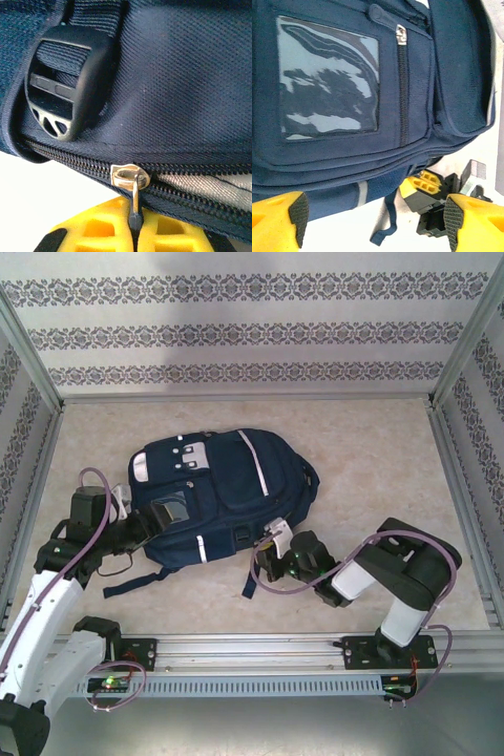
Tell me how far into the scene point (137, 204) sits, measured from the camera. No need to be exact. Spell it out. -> seven centimetres
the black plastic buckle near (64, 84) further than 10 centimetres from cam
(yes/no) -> no
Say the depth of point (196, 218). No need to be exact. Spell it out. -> six centimetres
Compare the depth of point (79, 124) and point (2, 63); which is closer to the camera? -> point (79, 124)
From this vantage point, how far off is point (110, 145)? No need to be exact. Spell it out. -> seven centimetres
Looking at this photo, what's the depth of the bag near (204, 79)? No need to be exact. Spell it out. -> six centimetres
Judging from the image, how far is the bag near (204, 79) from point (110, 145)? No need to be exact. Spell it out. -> four centimetres
